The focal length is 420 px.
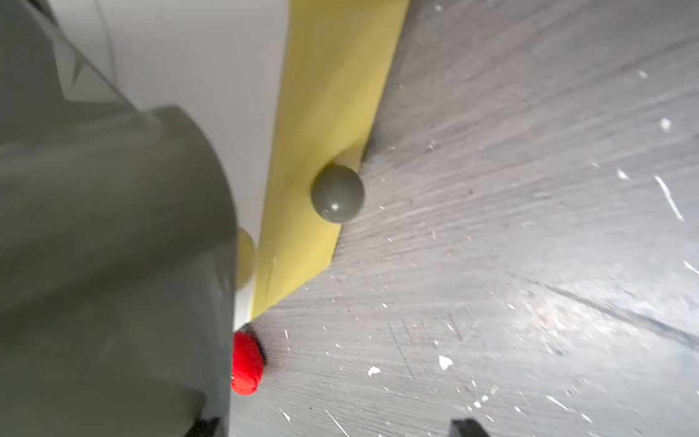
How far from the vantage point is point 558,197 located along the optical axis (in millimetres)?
179

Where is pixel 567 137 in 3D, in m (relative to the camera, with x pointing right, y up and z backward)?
(0.086, 0.030, -0.167)

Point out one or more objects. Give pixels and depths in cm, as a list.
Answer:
- grey knob [339,194]: 21.2 cm
- red round-eyed toy [246,362]: 44.2 cm

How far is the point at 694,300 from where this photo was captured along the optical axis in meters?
0.159

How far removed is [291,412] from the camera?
482mm

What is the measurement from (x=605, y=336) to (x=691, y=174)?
7.6cm

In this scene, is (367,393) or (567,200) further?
(367,393)

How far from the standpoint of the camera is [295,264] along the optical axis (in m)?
0.258

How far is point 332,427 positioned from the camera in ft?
1.369

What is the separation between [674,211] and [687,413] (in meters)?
0.083

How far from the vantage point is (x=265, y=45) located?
5.60 inches

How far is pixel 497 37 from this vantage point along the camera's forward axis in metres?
0.170

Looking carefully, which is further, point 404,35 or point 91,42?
point 404,35

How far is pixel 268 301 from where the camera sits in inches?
10.12

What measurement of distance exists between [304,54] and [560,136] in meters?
0.107

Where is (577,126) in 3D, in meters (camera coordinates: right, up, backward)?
(0.088, 0.034, -0.163)

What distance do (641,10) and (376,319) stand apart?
8.87 inches
